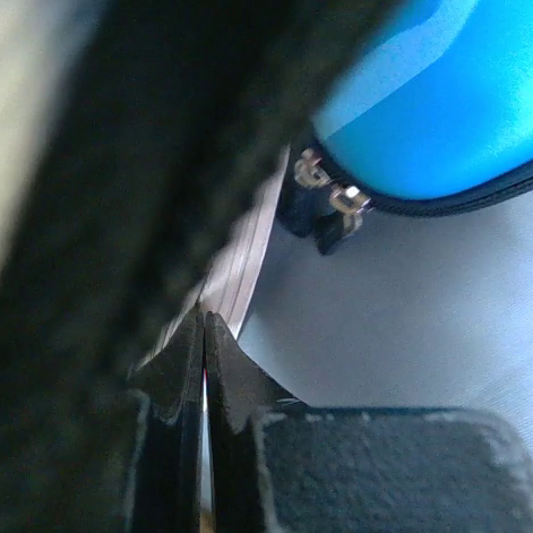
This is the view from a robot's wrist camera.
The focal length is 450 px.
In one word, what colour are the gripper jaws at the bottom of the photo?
Black
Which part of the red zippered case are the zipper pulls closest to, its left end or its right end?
The zippered case is blue, not red, and the pulls are at its left end.
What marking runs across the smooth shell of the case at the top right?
A lighter diagonal band
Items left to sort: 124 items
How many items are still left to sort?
124 items
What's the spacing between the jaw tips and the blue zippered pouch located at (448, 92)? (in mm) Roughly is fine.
approx. 94 mm
